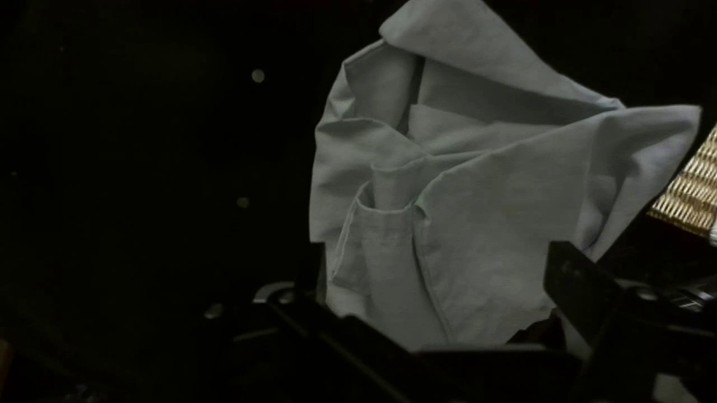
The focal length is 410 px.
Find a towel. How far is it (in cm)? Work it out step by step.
Pixel: (498, 223)
Edges: (322, 114), (604, 253)
Apparent size = √((604 - 322)² + (253 - 114)²) = 314 px
Actual size ≈ 18.5 cm
Distance from the camera = focal length × actual size / apparent size = 410 × 18.5 / 314 = 24.2 cm
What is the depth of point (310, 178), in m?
0.23
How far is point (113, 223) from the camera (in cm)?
20.9
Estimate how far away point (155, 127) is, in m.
0.20
